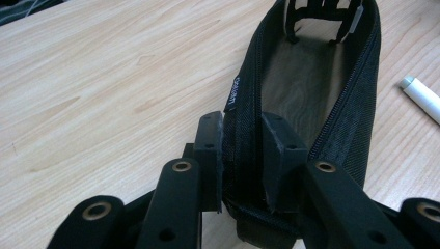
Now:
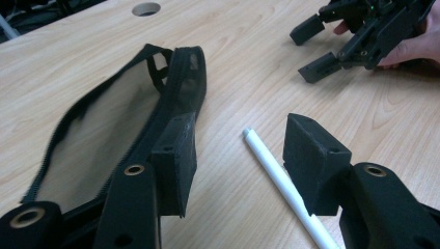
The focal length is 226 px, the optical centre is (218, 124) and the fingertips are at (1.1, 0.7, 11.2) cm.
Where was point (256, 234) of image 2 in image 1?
out of view
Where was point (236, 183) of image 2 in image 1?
[402, 133]
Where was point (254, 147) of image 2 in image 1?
[420, 99]
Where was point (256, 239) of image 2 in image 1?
out of view
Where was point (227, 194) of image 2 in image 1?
[395, 144]
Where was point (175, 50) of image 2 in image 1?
out of view
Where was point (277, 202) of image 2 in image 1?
out of view
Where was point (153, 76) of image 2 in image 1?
[288, 16]
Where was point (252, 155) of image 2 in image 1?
[416, 106]
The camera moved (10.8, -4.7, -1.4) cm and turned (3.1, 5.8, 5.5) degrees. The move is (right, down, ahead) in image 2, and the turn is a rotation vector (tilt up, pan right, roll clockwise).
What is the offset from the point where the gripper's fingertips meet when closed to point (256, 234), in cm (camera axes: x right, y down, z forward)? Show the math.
Same point in image 1: out of view, so can't triangulate
Depth ~ 17.2 cm
Right of the camera = (x - centre x) * depth / focal length = (256 - 218) * 17.2 / 226 = 2.9 cm
Down from the camera = (y - centre y) * depth / focal length = (234 - 124) * 17.2 / 226 = 8.4 cm
From the fingertips = (right, down, depth) - fingertips = (2.9, 8.4, 17.2) - (1.1, 0.7, 11.2) = (1.8, 7.7, 6.0) cm
Between the fingers? no
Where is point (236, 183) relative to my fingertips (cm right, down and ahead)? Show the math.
Same point in image 1: (402, 133)
Lens distortion: small
Corrected for the turn = (402, 133) rotated by (-3.1, -5.8, -5.5) degrees = (368, 129)
Disparity in x = 368 - 236 = 132 px
Pixels from centre = 368 - 218 = 150 px
Depth = (focal length * move right - pixels from centre * move ahead) / disparity = (226 * 10.8 - 150 * (-1.4)) / 132 = (2440.8 - (-210)) / 132 = 2650.8 / 132 = 20.1 cm
Right of the camera = (x - centre x) * depth / focal length = (236 - 218) * 20.1 / 226 = 1.6 cm
Down from the camera = (y - centre y) * depth / focal length = (183 - 124) * 20.1 / 226 = 5.2 cm
From the fingertips = (right, down, depth) - fingertips = (1.6, 5.2, 20.1) - (1.1, 0.7, 11.2) = (0.5, 4.5, 8.9) cm
Between the fingers? no
